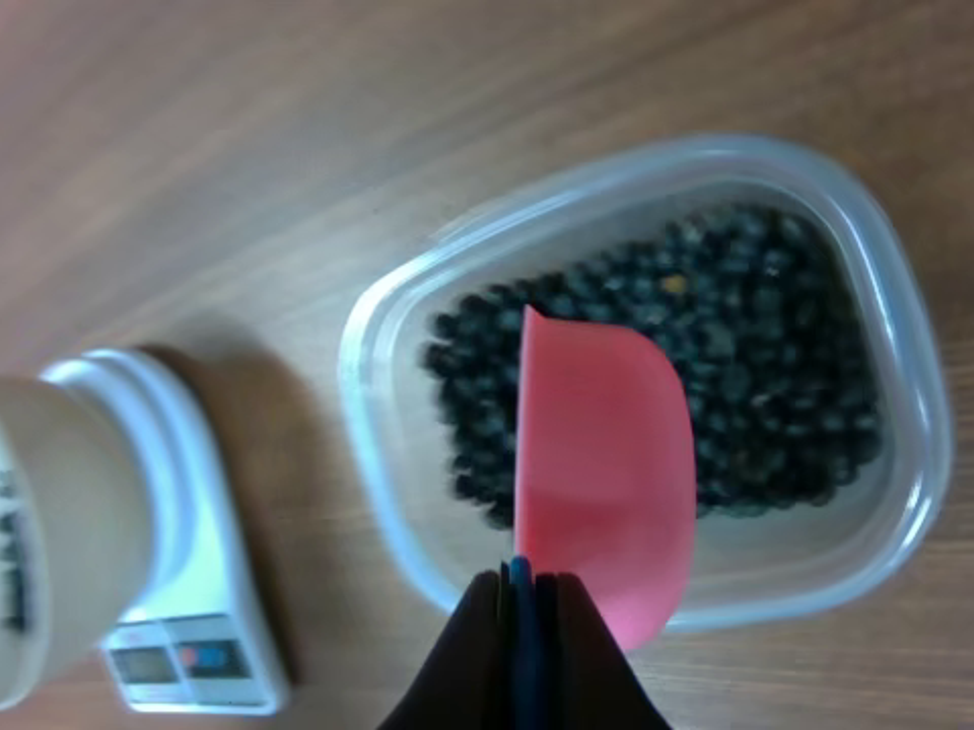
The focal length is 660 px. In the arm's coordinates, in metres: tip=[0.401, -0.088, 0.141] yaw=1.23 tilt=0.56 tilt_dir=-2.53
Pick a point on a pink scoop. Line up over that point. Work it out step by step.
Pink scoop: at (605, 434)
Going straight down, the gripper lands at: (593, 544)
Offset right in the image ≈ -0.001 m
Offset up in the image ≈ 0.019 m
Image right, in the arm's axes = (cos(yaw), sin(yaw)) = (cos(1.23), sin(1.23)) = (0.334, 0.942)
Image up, in the arm's axes = (-sin(yaw), cos(yaw)) = (-0.942, 0.334)
Move = offset right × image right + offset up × image up = -0.001 × (0.334, 0.942) + 0.019 × (-0.942, 0.334) = (-0.018, 0.005) m
Goal = tip + move = (0.401, -0.088) + (-0.018, 0.005) = (0.383, -0.083) m
Length of the move = √((-0.018)² + 0.005²) = 0.019 m
Already lined up (within 0.02 m)? 0.019 < 0.02, so yes
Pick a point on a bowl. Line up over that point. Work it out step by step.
Bowl: at (776, 574)
Going straight down, the gripper lands at: (593, 544)
Offset right in the image ≈ 0.025 m
Offset up in the image ≈ -0.025 m
Image right, in the arm's axes = (cos(yaw), sin(yaw)) = (cos(1.23), sin(1.23)) = (0.334, 0.942)
Image up, in the arm's axes = (-sin(yaw), cos(yaw)) = (-0.942, 0.334)
Move = offset right × image right + offset up × image up = 0.025 × (0.334, 0.942) + (-0.025) × (-0.942, 0.334) = (0.032, 0.015) m
Goal = tip + move = (0.401, -0.088) + (0.032, 0.015) = (0.433, -0.073) m
Length of the move = √(0.032² + 0.015²) = 0.035 m
Already lined up (within 0.02 m)? 0.035 ≥ 0.02, so no
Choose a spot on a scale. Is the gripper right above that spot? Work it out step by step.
Scale: at (191, 655)
Going straight down, the gripper lands at: (593, 544)
Offset right in the image ≈ -0.291 m
Offset up in the image ≈ -0.166 m
Image right, in the arm's axes = (cos(yaw), sin(yaw)) = (cos(1.23), sin(1.23)) = (0.334, 0.942)
Image up, in the arm's axes = (-sin(yaw), cos(yaw)) = (-0.942, 0.334)
Move = offset right × image right + offset up × image up = -0.291 × (0.334, 0.942) + (-0.166) × (-0.942, 0.334) = (0.059, -0.330) m
Goal = tip + move = (0.401, -0.088) + (0.059, -0.330) = (0.460, -0.418) m
Length of the move = √(0.059² + (-0.330)²) = 0.335 m
Lined up (within 0.02 m)? 0.335 ≥ 0.02, so no
